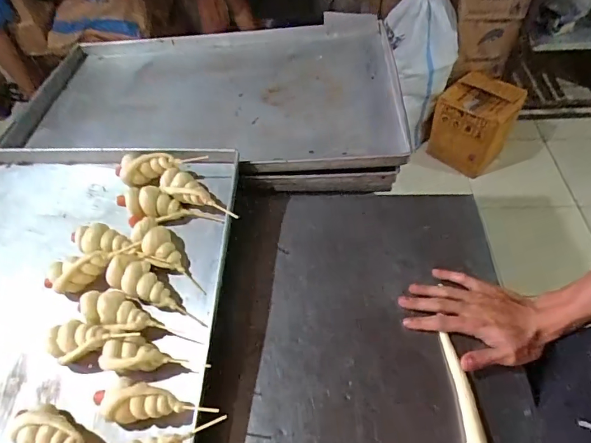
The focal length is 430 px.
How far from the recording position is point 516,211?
6.270 feet

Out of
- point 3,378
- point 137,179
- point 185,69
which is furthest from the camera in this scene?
point 185,69

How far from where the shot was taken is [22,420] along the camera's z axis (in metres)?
0.45

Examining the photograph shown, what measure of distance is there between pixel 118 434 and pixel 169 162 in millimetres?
358

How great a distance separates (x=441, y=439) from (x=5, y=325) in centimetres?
55.9

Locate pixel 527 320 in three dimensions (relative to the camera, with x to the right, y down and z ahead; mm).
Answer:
(282, 120, 517)

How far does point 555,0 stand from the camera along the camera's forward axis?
5.746 ft

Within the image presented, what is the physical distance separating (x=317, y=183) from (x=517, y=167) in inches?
64.73

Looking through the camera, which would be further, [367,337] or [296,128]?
[296,128]

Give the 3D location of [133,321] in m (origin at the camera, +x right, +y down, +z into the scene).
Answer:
(-0.195, 0.121, 0.512)

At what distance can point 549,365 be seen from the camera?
0.51 meters

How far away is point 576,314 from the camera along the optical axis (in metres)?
0.49

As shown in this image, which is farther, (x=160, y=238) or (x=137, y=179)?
(x=137, y=179)

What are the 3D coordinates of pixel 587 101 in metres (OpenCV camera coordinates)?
(1.484, -0.609, 2.163)

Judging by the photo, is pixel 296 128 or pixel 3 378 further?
pixel 296 128

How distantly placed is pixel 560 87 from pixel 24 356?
8.141 ft

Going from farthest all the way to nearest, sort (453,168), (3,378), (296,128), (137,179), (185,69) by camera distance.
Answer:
1. (453,168)
2. (185,69)
3. (296,128)
4. (137,179)
5. (3,378)

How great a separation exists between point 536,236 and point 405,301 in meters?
1.70

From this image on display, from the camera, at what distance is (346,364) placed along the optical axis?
0.55 metres

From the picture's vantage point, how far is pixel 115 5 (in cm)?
189.7

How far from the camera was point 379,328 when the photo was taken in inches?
22.73

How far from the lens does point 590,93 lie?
2168 millimetres

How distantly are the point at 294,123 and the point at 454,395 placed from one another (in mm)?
526
